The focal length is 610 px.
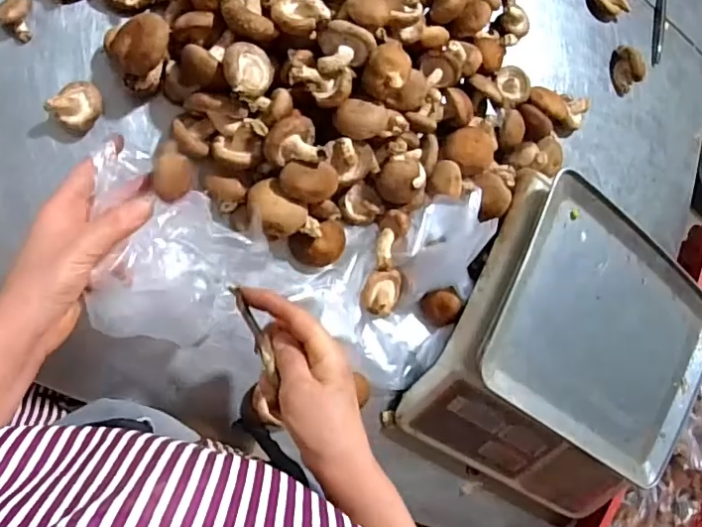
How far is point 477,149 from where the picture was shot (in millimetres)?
636

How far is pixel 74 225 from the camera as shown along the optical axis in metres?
0.38

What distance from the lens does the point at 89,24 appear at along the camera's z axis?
0.55 m

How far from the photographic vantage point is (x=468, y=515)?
698mm

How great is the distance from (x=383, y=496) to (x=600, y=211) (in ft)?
1.29

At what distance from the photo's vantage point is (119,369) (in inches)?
23.69

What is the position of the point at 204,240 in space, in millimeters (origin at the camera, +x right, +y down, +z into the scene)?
(-119, -19, 489)

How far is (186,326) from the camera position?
512 mm

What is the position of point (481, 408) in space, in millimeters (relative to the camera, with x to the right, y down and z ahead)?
(143, 147, 625)

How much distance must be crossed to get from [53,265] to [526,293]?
1.426 ft

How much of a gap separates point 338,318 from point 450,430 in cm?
18.2

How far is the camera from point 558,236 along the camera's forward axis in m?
0.60

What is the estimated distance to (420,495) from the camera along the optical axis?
67.9 centimetres

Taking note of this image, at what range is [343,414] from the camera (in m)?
0.42

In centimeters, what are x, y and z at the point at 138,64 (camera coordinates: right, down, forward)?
(-18.2, -18.5, 50.9)
